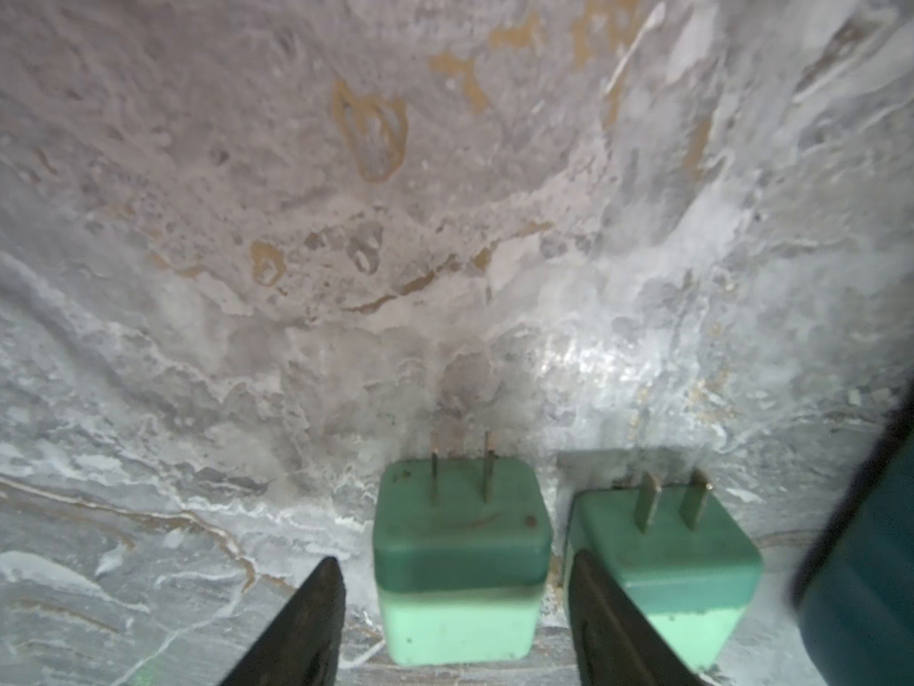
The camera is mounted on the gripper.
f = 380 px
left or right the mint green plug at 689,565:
right
